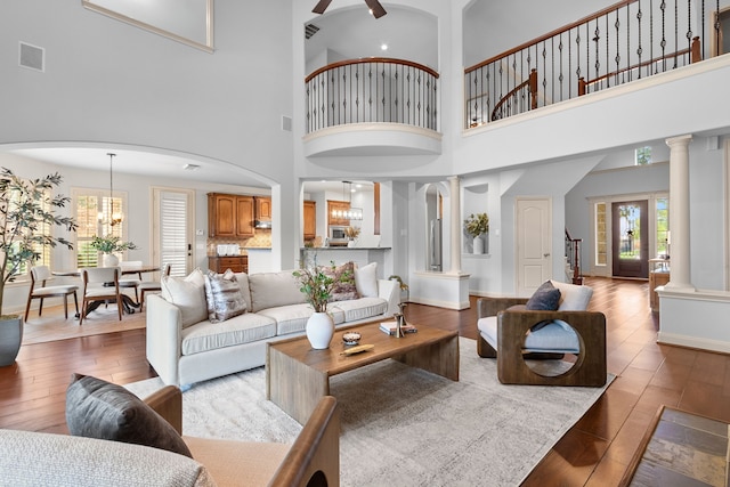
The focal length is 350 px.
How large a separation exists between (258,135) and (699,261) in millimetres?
6460

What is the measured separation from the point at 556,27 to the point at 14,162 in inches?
395

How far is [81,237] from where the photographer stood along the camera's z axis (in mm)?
6957

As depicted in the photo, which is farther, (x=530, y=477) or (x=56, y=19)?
(x=56, y=19)

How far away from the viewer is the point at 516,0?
6.39 metres

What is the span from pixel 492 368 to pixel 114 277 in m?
5.25

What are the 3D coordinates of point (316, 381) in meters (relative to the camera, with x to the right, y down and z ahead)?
(-0.30, 0.86, 2.19)

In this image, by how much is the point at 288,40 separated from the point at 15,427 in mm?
5914

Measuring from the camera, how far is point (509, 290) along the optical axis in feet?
23.7

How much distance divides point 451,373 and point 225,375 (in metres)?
1.97

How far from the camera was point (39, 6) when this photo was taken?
12.1ft

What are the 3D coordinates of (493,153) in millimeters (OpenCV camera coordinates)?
(1932, -1357, 5316)

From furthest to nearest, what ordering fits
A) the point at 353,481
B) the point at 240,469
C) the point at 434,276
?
1. the point at 434,276
2. the point at 353,481
3. the point at 240,469

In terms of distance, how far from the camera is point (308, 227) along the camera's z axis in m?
10.3

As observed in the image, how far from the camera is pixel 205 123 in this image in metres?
4.89

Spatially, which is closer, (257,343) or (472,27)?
(257,343)

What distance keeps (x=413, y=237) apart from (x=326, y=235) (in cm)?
405

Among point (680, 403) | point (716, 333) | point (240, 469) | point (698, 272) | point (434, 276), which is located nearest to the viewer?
point (240, 469)

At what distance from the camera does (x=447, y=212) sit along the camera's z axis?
314 inches

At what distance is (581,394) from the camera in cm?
274

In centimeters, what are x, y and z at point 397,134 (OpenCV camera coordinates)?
(50, -169, 545)

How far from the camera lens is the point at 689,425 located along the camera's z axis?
1.87 metres
